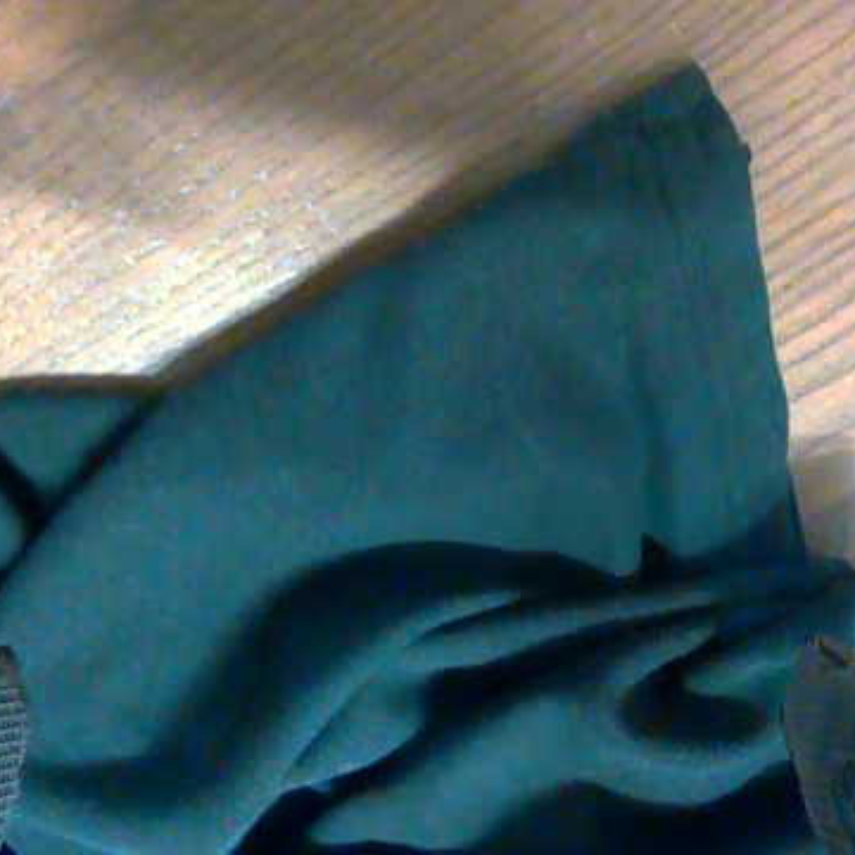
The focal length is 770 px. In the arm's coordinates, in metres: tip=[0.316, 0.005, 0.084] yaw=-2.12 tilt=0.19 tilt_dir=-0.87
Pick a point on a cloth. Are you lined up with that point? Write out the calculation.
Cloth: pixel (402, 592)
Spot straight below the gripper: (378, 482)
Error right in the image ~ 0.005 m
Error up in the image ~ -0.027 m
Image right, in the arm's axes = (cos(yaw), sin(yaw)) = (cos(-2.12), sin(-2.12)) = (-0.522, -0.853)
Image up, in the arm's axes = (-sin(yaw), cos(yaw)) = (0.853, -0.522)
Move = error right * image right + error up * image up = 0.005 * (-0.522, -0.853) + (-0.027) * (0.853, -0.522) = (-0.026, 0.010) m
Goal = tip + move = (0.316, 0.005) + (-0.026, 0.010) = (0.290, 0.015) m
Distance to move = sqrt((-0.026)**2 + 0.010**2) = 0.028 m
Lined up (within 0.02 m)? 0.028 >= 0.02, so no
